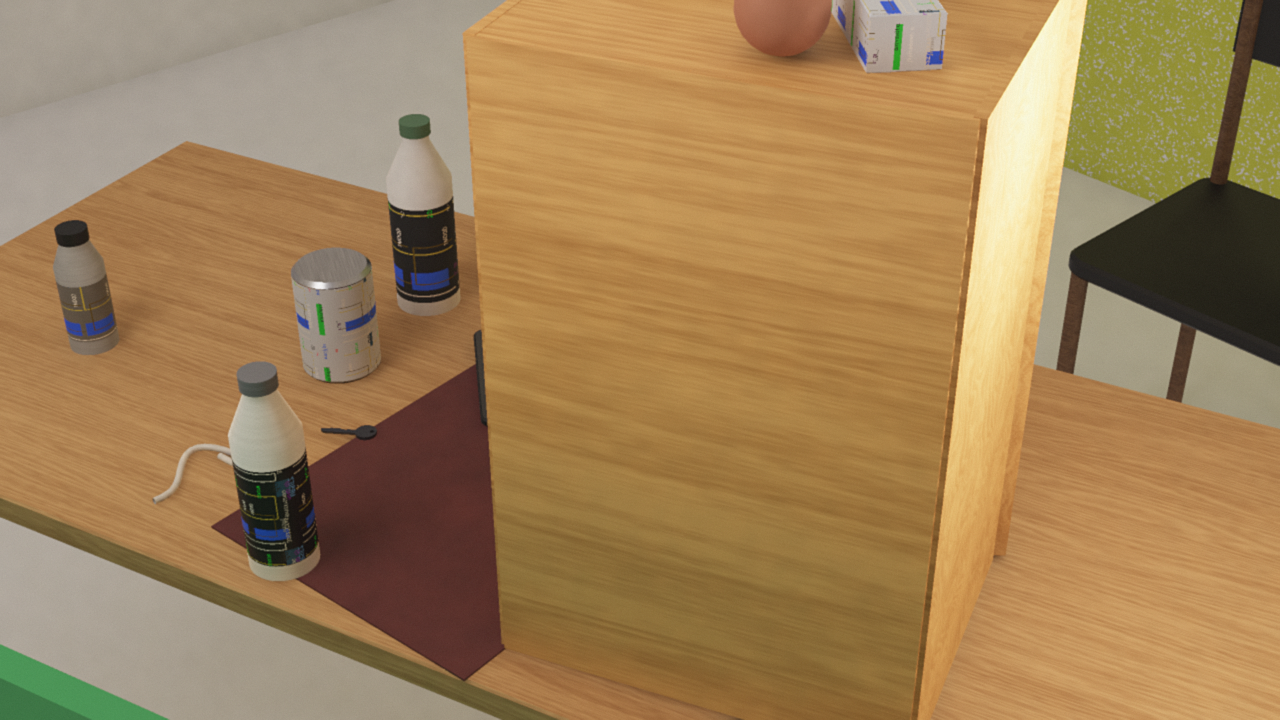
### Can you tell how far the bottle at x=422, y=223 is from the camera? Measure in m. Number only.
1.63

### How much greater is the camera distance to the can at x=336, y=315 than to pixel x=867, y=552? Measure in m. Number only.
0.45

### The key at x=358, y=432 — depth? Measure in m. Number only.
1.51

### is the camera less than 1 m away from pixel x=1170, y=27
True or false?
False

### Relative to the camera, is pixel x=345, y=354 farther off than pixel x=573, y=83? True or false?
True

